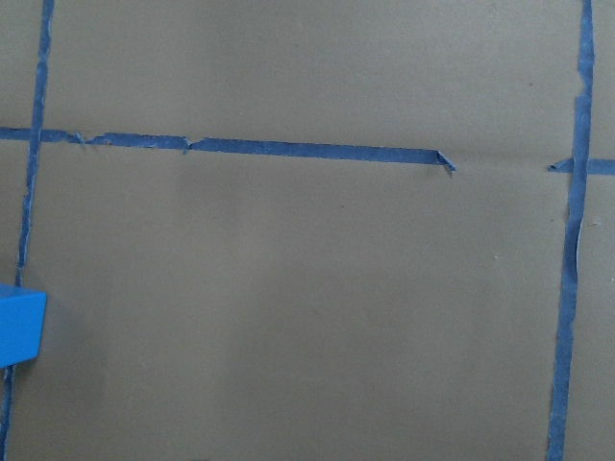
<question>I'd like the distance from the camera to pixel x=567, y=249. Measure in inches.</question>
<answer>Roughly 11.4 in from the viewpoint.</answer>
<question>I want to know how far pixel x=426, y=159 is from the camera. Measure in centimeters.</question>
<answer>Its depth is about 30.4 cm.</answer>
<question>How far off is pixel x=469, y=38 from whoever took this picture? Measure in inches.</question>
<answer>Close to 11.9 in.</answer>
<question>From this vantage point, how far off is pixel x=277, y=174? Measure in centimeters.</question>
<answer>About 31.9 cm.</answer>
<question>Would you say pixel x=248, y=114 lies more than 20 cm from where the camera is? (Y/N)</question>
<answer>Y.</answer>
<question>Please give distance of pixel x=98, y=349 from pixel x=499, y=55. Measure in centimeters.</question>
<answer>approx 35.7 cm</answer>
